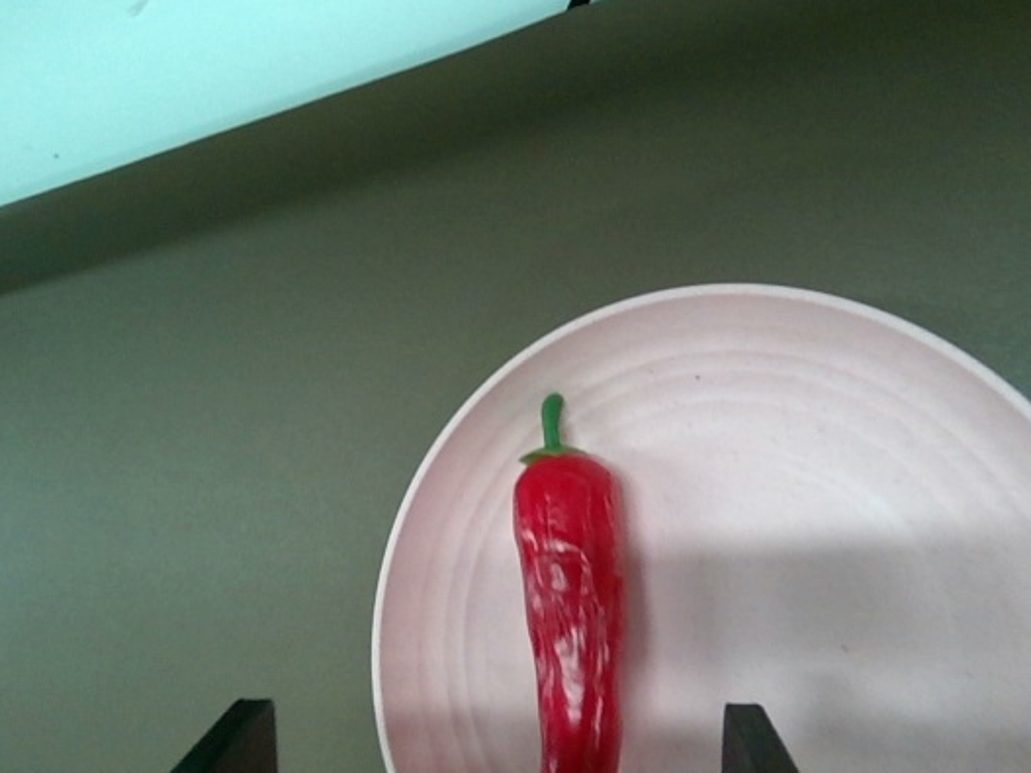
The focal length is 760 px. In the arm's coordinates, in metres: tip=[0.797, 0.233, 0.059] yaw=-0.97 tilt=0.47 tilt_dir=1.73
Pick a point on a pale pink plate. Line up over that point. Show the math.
Pale pink plate: pixel (857, 543)
Going straight down, the gripper lands at: (573, 679)
Error right in the picture ≈ 0.071 m
Error up in the picture ≈ 0.035 m
Picture right, in the arm's axes = (cos(yaw), sin(yaw)) = (cos(-0.97), sin(-0.97)) = (0.565, -0.825)
Picture up, in the arm's axes = (-sin(yaw), cos(yaw)) = (0.825, 0.565)
Move = error right · picture right + error up · picture up = 0.071 · (0.565, -0.825) + 0.035 · (0.825, 0.565) = (0.069, -0.039) m
Target = tip + move = (0.797, 0.233) + (0.069, -0.039) = (0.866, 0.194) m
Distance to move = √(0.069² + (-0.039)²) = 0.079 m
Lined up before moving (within 0.02 m)? 0.079 ≥ 0.02, so no
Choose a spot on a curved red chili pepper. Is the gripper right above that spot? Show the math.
Curved red chili pepper: pixel (574, 638)
Going straight down, the gripper lands at: (573, 679)
Error right in the picture ≈ 0.001 m
Error up in the picture ≈ 0.010 m
Picture right, in the arm's axes = (cos(yaw), sin(yaw)) = (cos(-0.97), sin(-0.97)) = (0.565, -0.825)
Picture up, in the arm's axes = (-sin(yaw), cos(yaw)) = (0.825, 0.565)
Move = error right · picture right + error up · picture up = 0.001 · (0.565, -0.825) + 0.010 · (0.825, 0.565) = (0.009, 0.005) m
Target = tip + move = (0.797, 0.233) + (0.009, 0.005) = (0.806, 0.238) m
Distance to move = √(0.009² + 0.005²) = 0.010 m
Lined up (within 0.02 m)? 0.010 < 0.02, so yes
